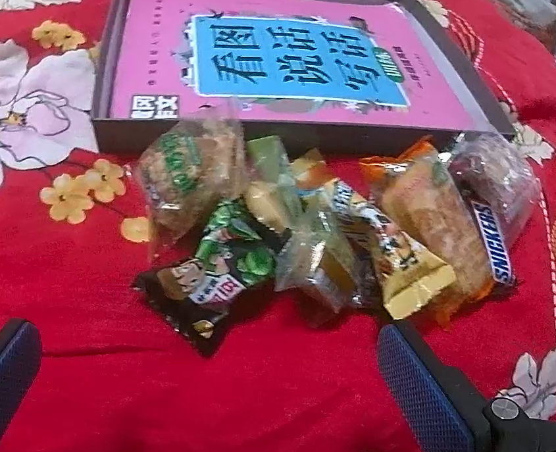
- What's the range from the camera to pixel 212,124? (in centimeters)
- Approx. 19.9 cm
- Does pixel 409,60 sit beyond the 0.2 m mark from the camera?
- Yes
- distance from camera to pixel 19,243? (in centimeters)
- Approx. 17.6 cm
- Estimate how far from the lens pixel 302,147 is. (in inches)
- Approx. 9.6 in
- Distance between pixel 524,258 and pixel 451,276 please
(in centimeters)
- Approx. 10.9 cm
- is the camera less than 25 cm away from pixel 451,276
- Yes
